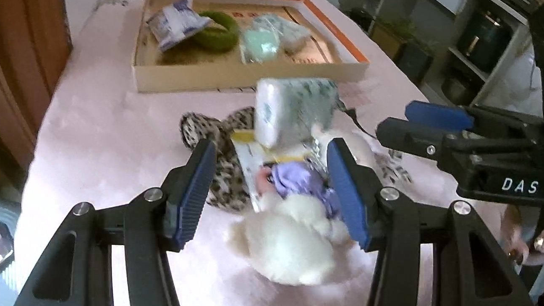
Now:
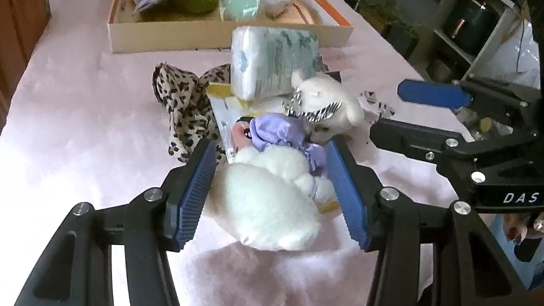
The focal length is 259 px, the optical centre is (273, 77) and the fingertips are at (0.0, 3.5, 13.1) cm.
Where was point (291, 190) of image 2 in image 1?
[311, 234]
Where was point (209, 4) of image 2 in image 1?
[229, 42]
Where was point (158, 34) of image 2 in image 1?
[182, 75]
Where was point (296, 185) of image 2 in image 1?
[315, 229]
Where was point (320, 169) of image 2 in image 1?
[335, 213]
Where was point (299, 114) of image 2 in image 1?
[318, 166]
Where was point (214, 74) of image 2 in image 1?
[237, 119]
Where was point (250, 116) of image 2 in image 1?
[272, 162]
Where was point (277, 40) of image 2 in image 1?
[298, 92]
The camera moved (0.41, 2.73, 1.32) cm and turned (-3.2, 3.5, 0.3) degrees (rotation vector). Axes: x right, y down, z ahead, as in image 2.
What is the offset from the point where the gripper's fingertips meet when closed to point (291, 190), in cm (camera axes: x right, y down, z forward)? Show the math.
In image 1: (311, 234)
Lens distortion: too large to triangulate
Depth by eye ≈ 10.9 cm
Right of the camera ≈ 0.8 cm
Down from the camera ≈ 5.2 cm
Offset = (right, down, depth) − fingertips = (0.8, 5.2, 10.9) − (0.0, 3.5, 13.1) = (0.8, 1.7, -2.2) cm
Between the fingers? maybe
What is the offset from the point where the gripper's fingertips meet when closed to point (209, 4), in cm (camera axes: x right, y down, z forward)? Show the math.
In image 1: (229, 42)
Lens distortion: too large to triangulate
Depth by eye ≈ 30.7 cm
Right of the camera ≈ -8.0 cm
Down from the camera ≈ -9.0 cm
Offset = (right, down, depth) − fingertips = (-8.0, -9.0, 30.7) − (0.0, 3.5, 13.1) = (-8.0, -12.5, 17.6) cm
Between the fingers? no
